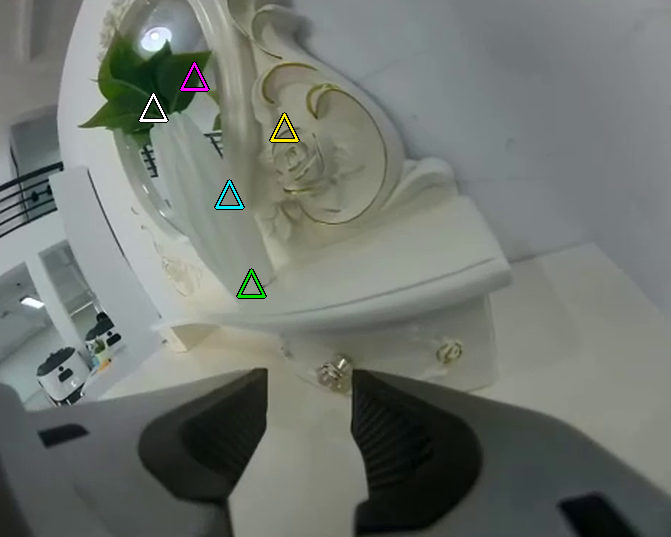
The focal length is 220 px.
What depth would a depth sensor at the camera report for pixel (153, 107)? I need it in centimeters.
14.4
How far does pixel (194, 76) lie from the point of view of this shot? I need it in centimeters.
16.5
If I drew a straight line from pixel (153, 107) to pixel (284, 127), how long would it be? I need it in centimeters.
14.4
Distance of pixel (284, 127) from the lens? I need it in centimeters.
19.8
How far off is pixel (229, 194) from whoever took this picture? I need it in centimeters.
18.8
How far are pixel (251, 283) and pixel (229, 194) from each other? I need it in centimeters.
9.2
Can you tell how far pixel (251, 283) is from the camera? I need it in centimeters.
21.3
